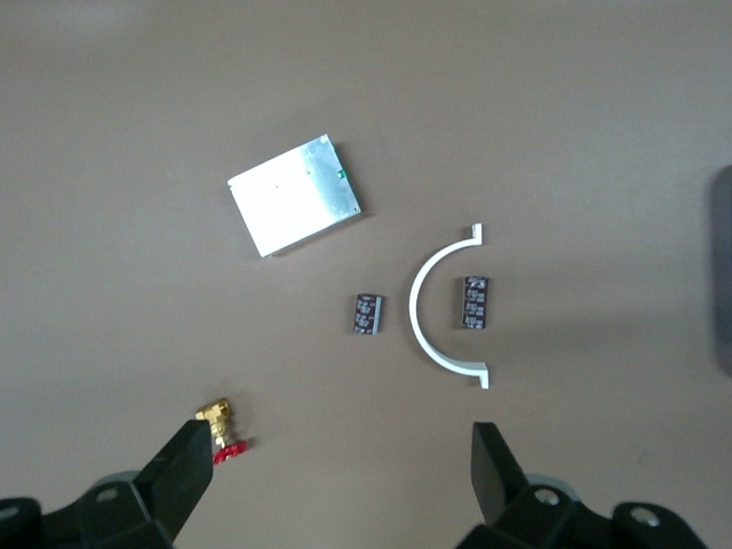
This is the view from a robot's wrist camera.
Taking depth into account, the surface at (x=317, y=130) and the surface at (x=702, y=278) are 51.0 cm apart.
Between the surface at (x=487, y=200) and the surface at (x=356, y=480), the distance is 39.9 cm.
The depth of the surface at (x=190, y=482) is 13.5 cm.
